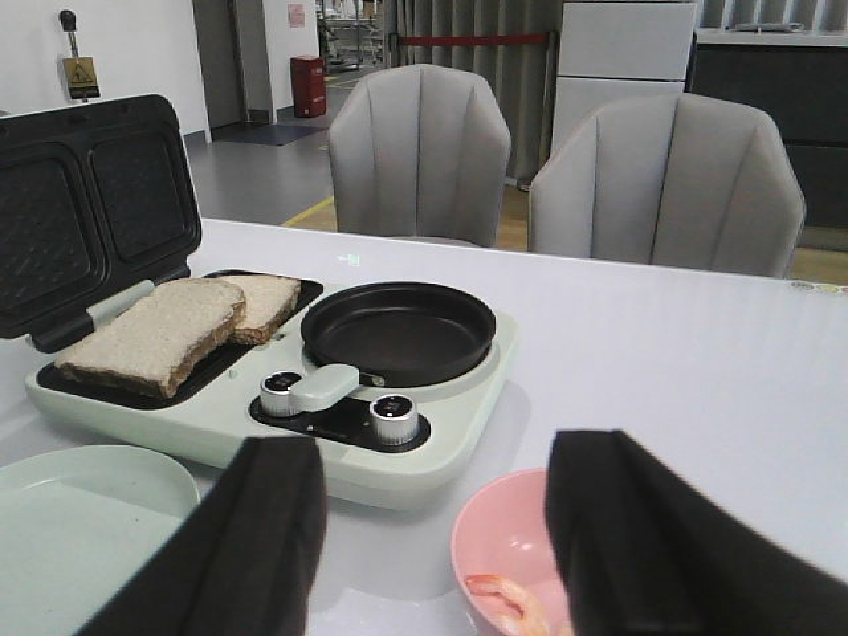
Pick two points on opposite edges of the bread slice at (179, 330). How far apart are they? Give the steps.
True span ≈ 13.2 cm
Edge pixels: (101, 385), (240, 289)
Apparent span = √((240 − 101)² + (385 − 289)²) = 169 px
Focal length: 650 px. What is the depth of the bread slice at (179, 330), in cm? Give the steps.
Distance from the camera = focal length × true span / apparent span = 650 × 13.2 / 169 = 50.8 cm
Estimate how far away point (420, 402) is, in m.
0.470
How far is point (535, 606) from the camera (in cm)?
36.3
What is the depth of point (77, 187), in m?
0.568
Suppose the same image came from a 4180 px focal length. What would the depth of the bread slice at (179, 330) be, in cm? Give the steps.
Distance from the camera = focal length × true span / apparent span = 4180 × 13.2 / 169 = 326.5 cm
